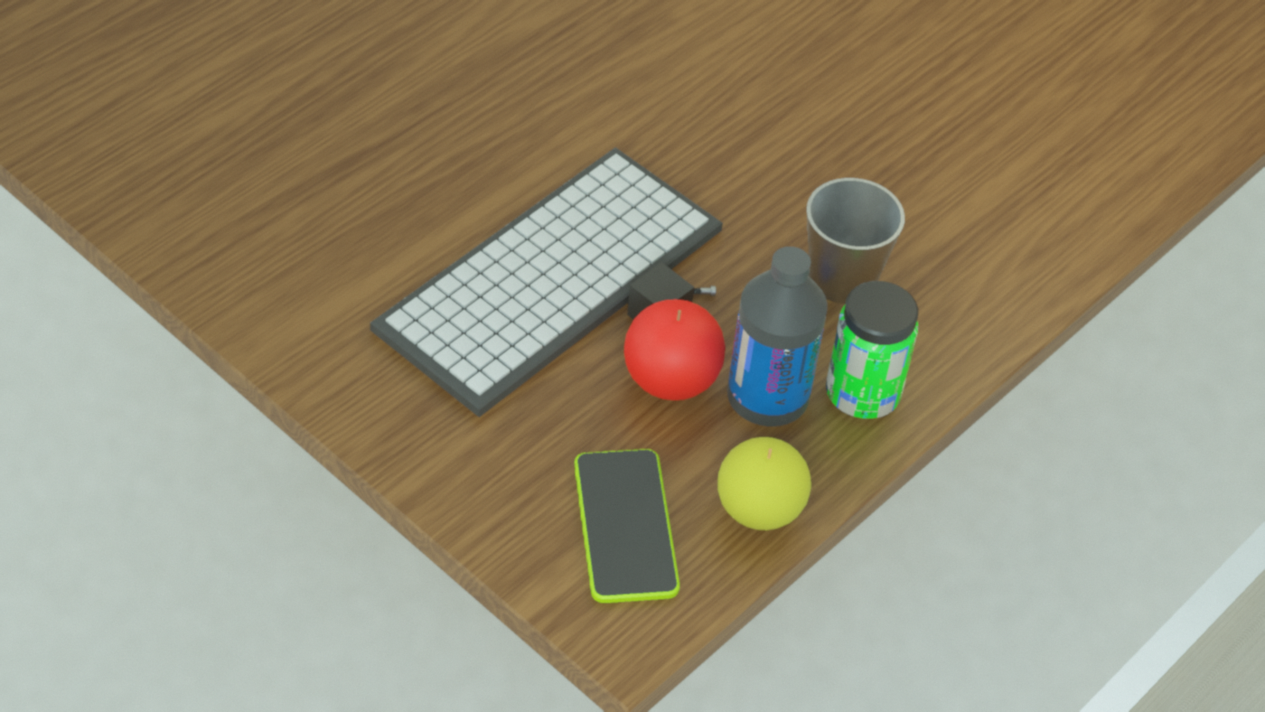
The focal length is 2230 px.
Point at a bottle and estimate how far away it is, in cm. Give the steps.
Pixel: (777, 341)
Edge pixels: (736, 329), (819, 343)
Apparent size = √((819 - 736)² + (343 - 329)²) = 84 px
True size ≈ 6.7 cm
Depth = focal length × true size / apparent size = 2230 × 6.7 / 84 = 177.9 cm
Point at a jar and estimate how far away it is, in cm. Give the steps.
Pixel: (872, 350)
Edge pixels: (855, 415), (889, 282)
Apparent size = √((889 - 855)² + (415 - 282)²) = 137 px
True size ≈ 11.7 cm
Depth = focal length × true size / apparent size = 2230 × 11.7 / 137 = 190.4 cm
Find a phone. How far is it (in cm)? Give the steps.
Pixel: (626, 526)
Edge pixels: (583, 531), (669, 520)
Apparent size = √((669 - 583)² + (531 - 520)²) = 87 px
True size ≈ 6.9 cm
Depth = focal length × true size / apparent size = 2230 × 6.9 / 87 = 176.9 cm
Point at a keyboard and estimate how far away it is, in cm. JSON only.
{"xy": [543, 280], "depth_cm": 190.0}
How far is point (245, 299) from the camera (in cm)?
188.8
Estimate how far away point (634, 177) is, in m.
1.986
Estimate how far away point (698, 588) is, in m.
1.729
